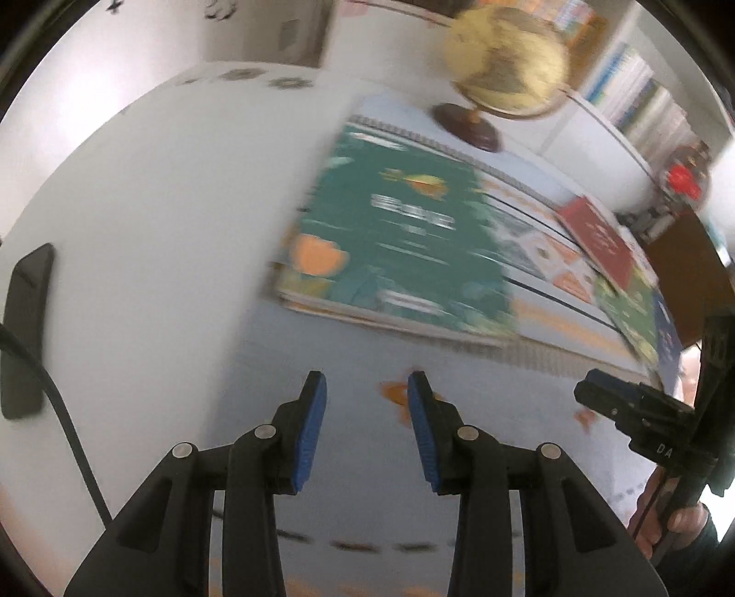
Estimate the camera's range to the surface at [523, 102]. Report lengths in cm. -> About 26.9 centimetres
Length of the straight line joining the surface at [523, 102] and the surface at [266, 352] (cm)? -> About 43.3 centimetres
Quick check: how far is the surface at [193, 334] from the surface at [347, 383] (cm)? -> About 10.4 centimetres
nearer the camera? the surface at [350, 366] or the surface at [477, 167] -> The surface at [350, 366]
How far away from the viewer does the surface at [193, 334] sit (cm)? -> About 15.6 centimetres
